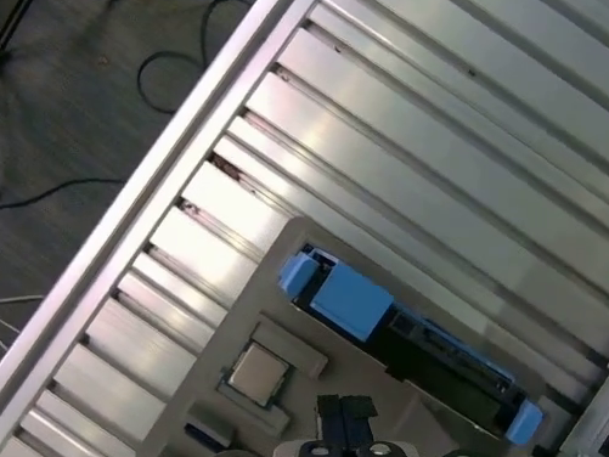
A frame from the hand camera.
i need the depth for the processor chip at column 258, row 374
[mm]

~327mm

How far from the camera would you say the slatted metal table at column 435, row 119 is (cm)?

~35.5cm

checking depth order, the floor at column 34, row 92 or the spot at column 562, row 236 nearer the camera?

the spot at column 562, row 236

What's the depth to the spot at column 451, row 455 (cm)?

~11.3cm

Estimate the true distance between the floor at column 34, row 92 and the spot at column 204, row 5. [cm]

~47.6cm

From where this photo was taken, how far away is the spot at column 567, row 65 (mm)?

~355mm

